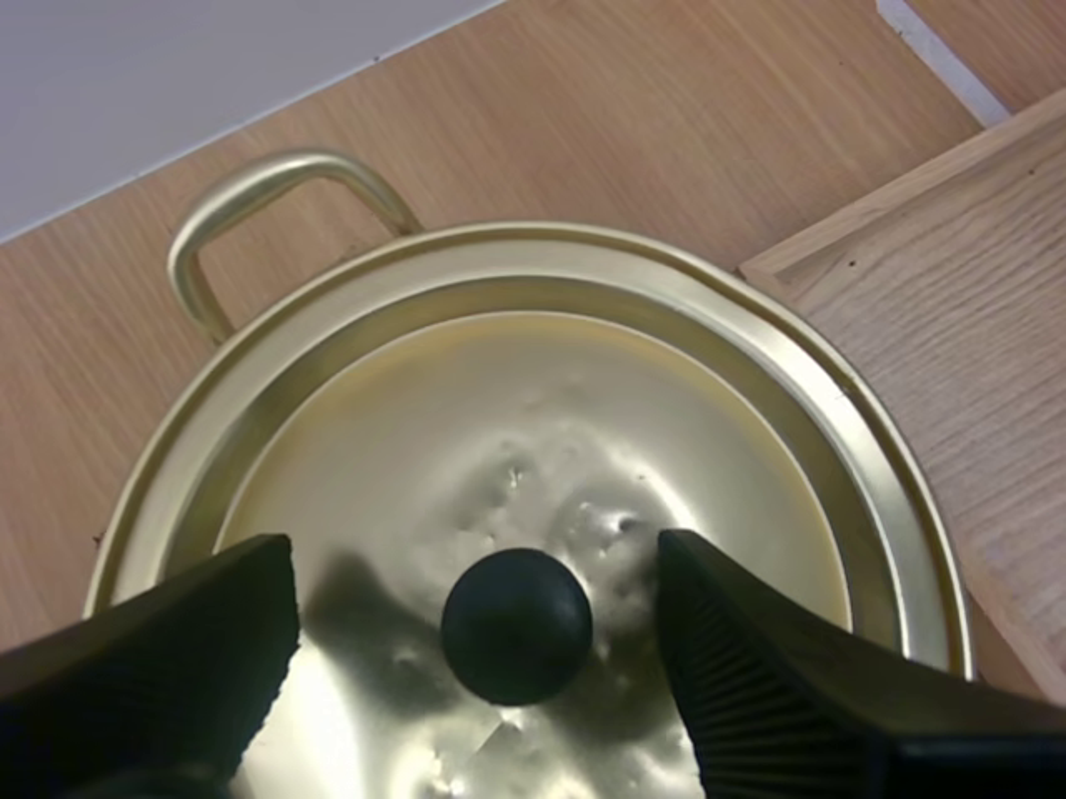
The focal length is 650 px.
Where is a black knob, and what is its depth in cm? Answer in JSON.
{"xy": [518, 625], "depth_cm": 10.9}
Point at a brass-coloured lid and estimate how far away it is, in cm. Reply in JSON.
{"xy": [502, 418], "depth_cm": 13.9}
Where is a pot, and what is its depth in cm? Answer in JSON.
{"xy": [866, 483], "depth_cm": 13.1}
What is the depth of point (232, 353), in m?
0.14
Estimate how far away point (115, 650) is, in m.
0.07
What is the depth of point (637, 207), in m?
0.23
